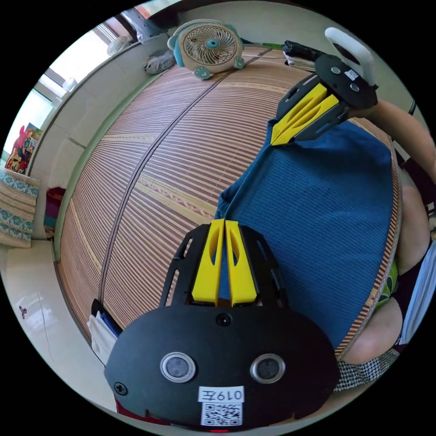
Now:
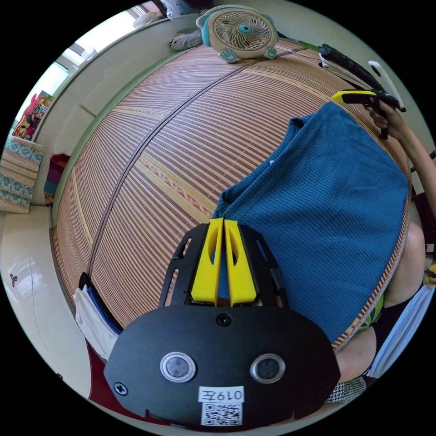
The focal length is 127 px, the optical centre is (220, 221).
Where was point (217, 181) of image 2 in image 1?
[214, 186]
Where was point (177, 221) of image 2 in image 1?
[182, 229]
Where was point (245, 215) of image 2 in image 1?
[244, 211]
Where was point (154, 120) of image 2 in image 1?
[145, 143]
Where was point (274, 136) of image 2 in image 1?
[257, 139]
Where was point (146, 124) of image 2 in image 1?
[139, 148]
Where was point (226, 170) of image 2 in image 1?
[221, 176]
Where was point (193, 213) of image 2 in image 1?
[196, 219]
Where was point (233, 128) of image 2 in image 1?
[219, 139]
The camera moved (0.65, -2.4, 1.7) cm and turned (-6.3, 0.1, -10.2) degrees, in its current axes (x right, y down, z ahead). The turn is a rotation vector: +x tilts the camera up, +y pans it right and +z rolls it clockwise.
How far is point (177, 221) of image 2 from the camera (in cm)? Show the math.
Same point in image 1: (182, 229)
Lens distortion: small
Corrected for the turn = (182, 229) rotated by (6.3, -0.1, 10.2) degrees = (182, 208)
Disparity in y = 208 - 221 = -13 px
Pixels from centre = 208 - 221 = -13 px
Depth = (focal length * move down - pixels from centre * move ahead) / disparity = (127 * (-2.4) - (-13) * 1.7) / (-13) = (-304.8 - (-22.1)) / (-13) = -282.7 / (-13) = 21.7 cm
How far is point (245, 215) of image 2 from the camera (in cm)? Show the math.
Same point in image 1: (244, 211)
Lens distortion: small
Corrected for the turn = (244, 211) rotated by (6.3, -0.1, 10.2) degrees = (247, 201)
Disparity in y = 201 - 215 = -14 px
Pixels from centre = 201 - 221 = -20 px
Depth = (focal length * move down - pixels from centre * move ahead) / disparity = (127 * (-2.4) - (-20) * 1.7) / (-14) = (-304.8 - (-34)) / (-14) = -270.8 / (-14) = 19.3 cm
